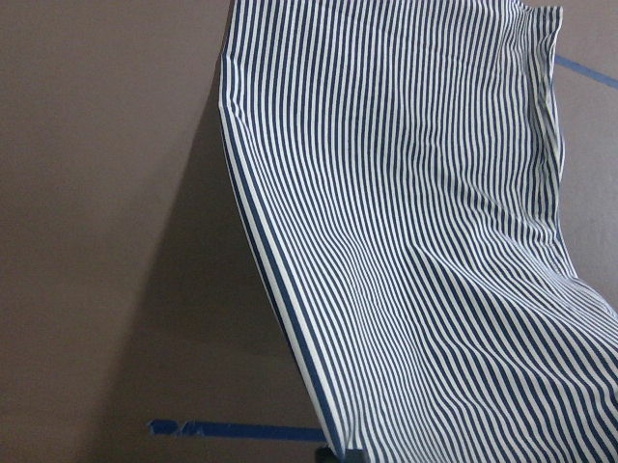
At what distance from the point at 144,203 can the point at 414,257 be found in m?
0.207

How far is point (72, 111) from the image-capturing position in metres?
0.303

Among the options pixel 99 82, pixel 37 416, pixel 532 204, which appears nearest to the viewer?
pixel 37 416

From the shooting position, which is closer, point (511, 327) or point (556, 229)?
point (511, 327)

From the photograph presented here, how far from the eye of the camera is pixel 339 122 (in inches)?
14.19

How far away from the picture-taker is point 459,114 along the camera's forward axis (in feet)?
1.338

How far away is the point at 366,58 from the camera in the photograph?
372 mm

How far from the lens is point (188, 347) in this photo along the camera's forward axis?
310 mm

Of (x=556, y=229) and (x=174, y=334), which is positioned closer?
(x=174, y=334)

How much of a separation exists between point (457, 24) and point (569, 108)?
15.7 centimetres

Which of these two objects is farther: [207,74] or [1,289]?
[207,74]

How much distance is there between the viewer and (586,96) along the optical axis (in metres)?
0.476

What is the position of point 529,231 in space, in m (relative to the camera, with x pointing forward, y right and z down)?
(0.413, 0.202, -0.002)

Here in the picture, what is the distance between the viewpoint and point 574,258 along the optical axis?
44.1 cm

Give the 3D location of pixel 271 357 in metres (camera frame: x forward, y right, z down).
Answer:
(0.329, -0.028, 0.090)

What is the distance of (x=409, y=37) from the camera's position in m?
0.394

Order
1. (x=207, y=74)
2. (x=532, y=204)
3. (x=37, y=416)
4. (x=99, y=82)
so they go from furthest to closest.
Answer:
(x=532, y=204)
(x=207, y=74)
(x=99, y=82)
(x=37, y=416)

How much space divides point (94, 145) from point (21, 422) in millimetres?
183

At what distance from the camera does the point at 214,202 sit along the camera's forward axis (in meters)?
0.324

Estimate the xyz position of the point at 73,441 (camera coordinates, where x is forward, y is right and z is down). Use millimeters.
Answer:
(283, -149, 132)

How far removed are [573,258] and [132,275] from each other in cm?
40.3

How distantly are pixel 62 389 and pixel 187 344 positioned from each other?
8.1 centimetres

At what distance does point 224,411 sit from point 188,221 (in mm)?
136
